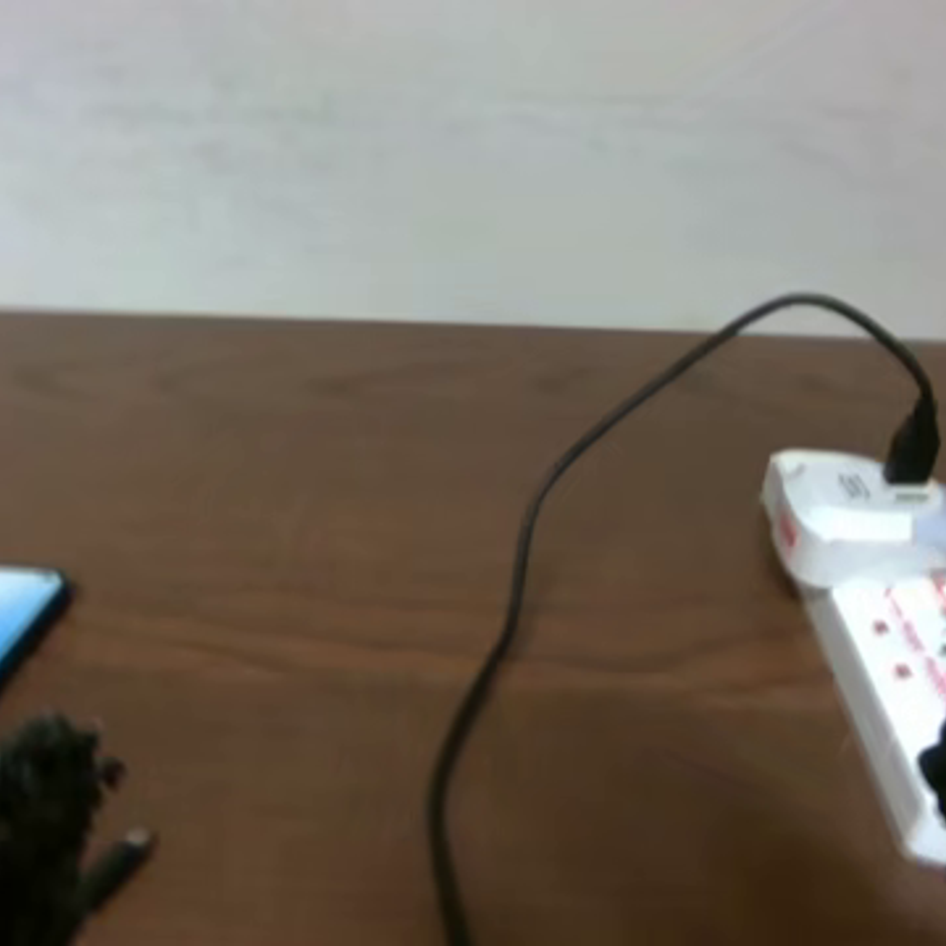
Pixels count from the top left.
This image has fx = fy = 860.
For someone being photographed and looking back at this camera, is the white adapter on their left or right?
Left

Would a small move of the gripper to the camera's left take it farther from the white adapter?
Yes

